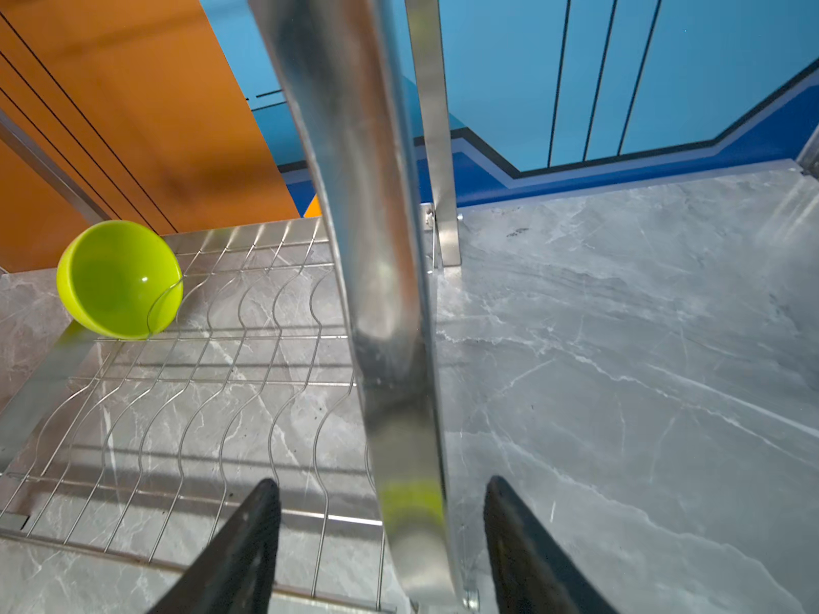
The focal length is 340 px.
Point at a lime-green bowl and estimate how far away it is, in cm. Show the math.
Position in the image: (121, 288)
Opposite edges: (99, 332), (143, 227)
Apparent span = sqrt((143 - 99)^2 + (332 - 227)^2) = 114 px
Real span ≈ 11.0 cm
Depth = focal length * real span / apparent span = 340 * 11.0 / 114 = 32.8 cm
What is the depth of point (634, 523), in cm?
20.8
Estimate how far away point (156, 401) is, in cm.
35.6
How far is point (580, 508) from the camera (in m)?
0.219
